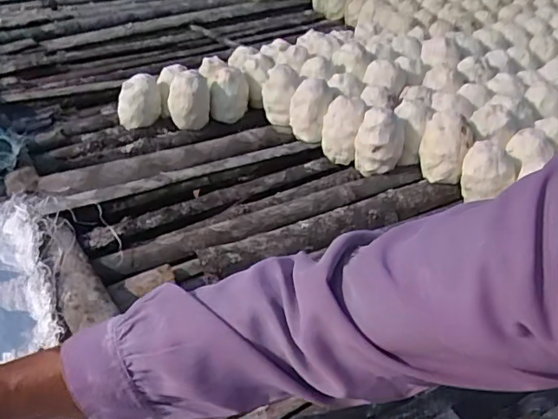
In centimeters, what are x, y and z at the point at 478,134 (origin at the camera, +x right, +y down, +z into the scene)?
(31.4, -11.8, 84.9)

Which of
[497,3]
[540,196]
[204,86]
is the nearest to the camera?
[540,196]

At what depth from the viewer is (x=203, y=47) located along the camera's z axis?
4.289ft

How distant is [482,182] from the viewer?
31.63 inches

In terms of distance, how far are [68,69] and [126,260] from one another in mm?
637

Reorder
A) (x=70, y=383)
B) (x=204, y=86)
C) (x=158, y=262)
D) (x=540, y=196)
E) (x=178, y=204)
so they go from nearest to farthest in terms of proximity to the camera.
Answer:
(x=540, y=196)
(x=70, y=383)
(x=158, y=262)
(x=178, y=204)
(x=204, y=86)

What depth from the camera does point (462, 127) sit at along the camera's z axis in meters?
0.827

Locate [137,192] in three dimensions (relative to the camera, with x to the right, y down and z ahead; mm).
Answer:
(-215, -26, 820)

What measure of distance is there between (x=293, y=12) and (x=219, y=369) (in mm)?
1256

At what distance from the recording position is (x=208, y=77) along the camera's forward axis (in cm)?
101.8

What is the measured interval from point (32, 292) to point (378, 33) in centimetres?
86.1

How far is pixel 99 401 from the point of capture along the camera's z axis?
0.360m

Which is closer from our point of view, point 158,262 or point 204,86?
point 158,262

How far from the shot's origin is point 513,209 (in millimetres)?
252

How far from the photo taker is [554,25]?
1158mm

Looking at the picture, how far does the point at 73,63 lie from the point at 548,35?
1.025 metres

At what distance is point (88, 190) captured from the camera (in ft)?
2.622

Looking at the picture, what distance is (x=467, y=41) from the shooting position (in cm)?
111.3

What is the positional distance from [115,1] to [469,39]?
36.42 inches

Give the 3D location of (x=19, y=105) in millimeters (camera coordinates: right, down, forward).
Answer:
(-489, -197, 1018)

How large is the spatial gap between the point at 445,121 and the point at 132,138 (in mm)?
539

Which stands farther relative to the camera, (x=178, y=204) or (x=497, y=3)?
(x=497, y=3)

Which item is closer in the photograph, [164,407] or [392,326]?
[392,326]
